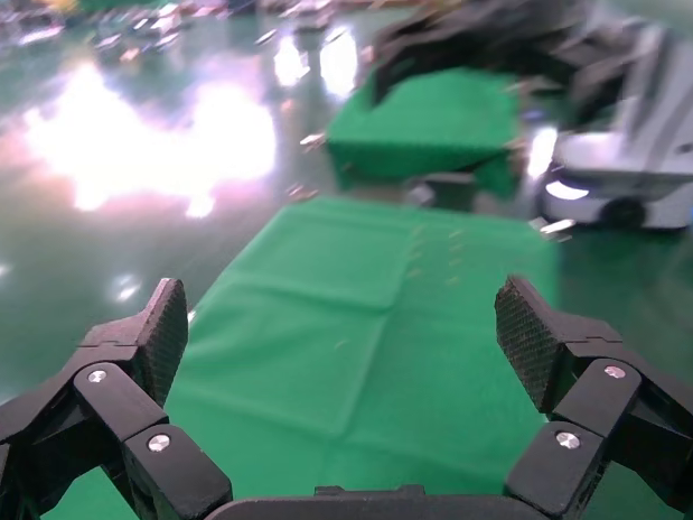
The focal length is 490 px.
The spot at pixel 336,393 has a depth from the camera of 0.69 metres.
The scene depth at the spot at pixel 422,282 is 0.92 metres.
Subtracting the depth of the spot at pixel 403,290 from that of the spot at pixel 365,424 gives -0.25 metres.
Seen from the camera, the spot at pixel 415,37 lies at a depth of 0.28 metres.
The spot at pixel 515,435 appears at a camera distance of 0.66 metres.
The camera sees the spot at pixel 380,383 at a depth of 0.71 metres.
